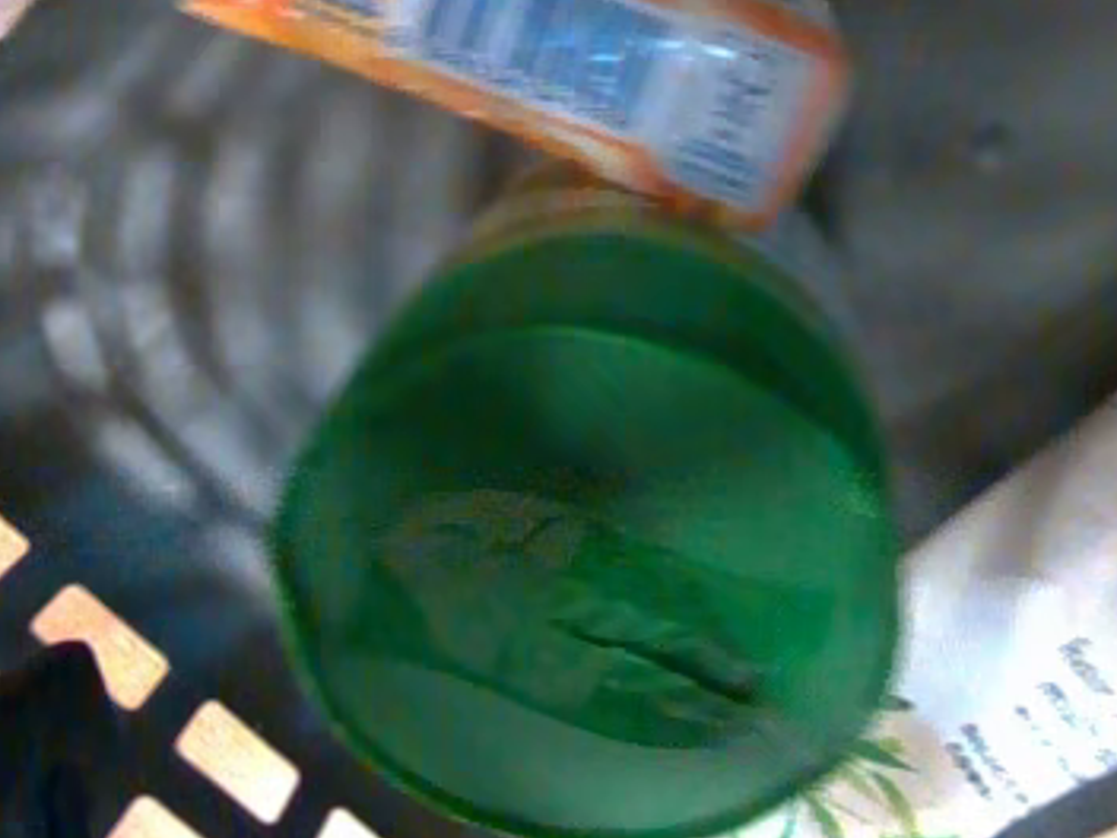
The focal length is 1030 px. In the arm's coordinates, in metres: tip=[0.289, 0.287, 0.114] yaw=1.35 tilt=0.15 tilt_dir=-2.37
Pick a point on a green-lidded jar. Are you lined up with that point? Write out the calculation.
Green-lidded jar: at (585, 547)
Spot straight below the gripper: (631, 633)
Gap right in the image ≈ -0.004 m
Gap up in the image ≈ 0.009 m
Image right, in the arm's axes = (cos(yaw), sin(yaw)) = (cos(1.35), sin(1.35)) = (0.219, 0.976)
Image up, in the arm's axes = (-sin(yaw), cos(yaw)) = (-0.976, 0.219)
Move = gap right × image right + gap up × image up = -0.004 × (0.219, 0.976) + 0.009 × (-0.976, 0.219) = (-0.010, -0.002) m
New position = tip + move = (0.289, 0.287) + (-0.010, -0.002) = (0.279, 0.285) m
Distance to move = √((-0.010)² + (-0.002)²) = 0.010 m
Lined up (within 0.02 m)? 0.010 < 0.02, so yes
